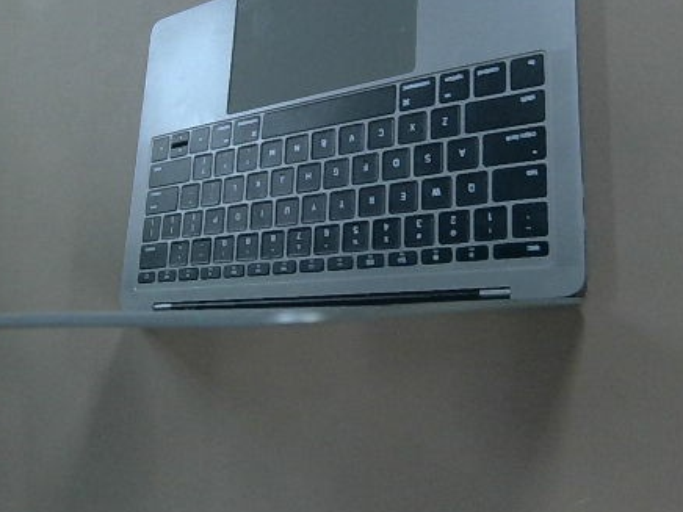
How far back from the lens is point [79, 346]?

50.8 cm

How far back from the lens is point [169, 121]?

48.8 cm

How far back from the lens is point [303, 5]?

44.0 cm

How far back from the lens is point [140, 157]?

49.9 cm

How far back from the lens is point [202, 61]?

48.1 cm

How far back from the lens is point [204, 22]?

48.9 cm

